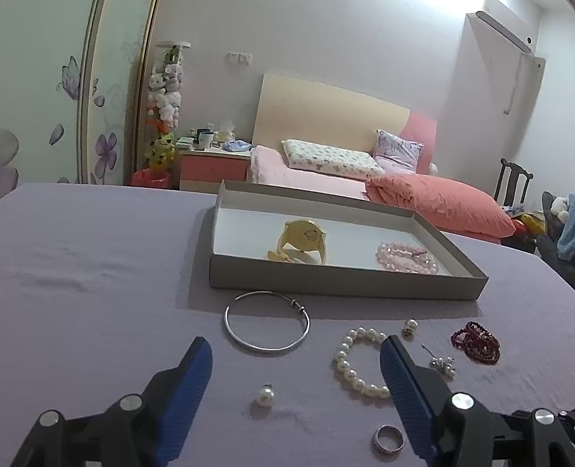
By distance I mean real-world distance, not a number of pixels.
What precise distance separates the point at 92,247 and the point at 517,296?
0.582 m

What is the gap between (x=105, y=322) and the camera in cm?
19.8

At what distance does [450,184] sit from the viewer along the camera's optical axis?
4.563ft

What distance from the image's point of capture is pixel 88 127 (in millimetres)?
1208

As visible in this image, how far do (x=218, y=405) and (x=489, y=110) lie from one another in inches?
127.63

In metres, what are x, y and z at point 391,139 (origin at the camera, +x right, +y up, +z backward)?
(0.788, 0.744, -2.183)

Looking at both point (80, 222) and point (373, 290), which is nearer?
point (373, 290)

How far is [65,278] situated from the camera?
0.749 feet

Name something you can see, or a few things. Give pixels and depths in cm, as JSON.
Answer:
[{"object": "grey tray", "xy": [343, 285], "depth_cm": 28.2}, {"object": "yellow watch", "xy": [304, 241], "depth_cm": 34.0}, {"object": "purple table", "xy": [50, 290], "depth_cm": 20.9}]

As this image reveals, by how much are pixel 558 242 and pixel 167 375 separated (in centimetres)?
230.0

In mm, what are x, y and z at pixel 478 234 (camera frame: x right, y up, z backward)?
(949, 19, -1308)

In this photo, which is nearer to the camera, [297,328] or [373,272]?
[297,328]

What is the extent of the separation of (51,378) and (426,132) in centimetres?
270.9

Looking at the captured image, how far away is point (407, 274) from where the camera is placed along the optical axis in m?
0.287

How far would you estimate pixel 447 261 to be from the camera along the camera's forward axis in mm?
397

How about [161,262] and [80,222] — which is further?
[80,222]

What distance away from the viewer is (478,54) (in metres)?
2.057

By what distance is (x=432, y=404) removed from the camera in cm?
6.9
